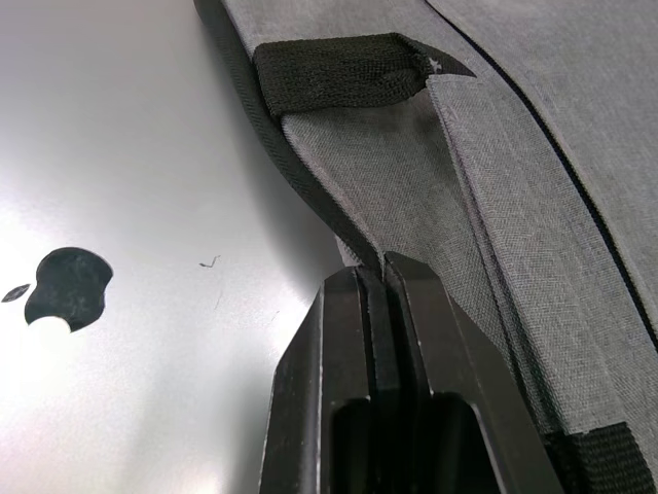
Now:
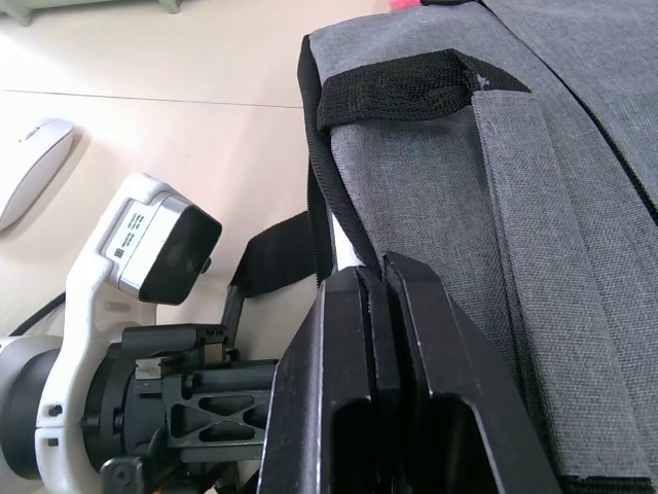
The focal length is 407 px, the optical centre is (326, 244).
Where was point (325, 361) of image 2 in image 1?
on the gripper
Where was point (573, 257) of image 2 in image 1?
moved
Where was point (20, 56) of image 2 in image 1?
out of view
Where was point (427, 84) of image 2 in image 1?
moved
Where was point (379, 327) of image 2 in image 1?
on the gripper
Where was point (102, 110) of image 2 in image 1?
out of view
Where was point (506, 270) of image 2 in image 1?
moved
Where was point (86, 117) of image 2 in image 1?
out of view
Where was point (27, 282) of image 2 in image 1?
out of view
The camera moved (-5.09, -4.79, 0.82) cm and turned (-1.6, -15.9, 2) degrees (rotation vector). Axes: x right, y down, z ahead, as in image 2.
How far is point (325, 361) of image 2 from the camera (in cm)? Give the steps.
Same point in image 1: it moves with the camera, so can't triangulate
Depth by eye ≈ 6.1 cm
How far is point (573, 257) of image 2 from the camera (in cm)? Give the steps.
Same point in image 1: it moved, so can't triangulate
Depth by eye ≈ 9.0 cm
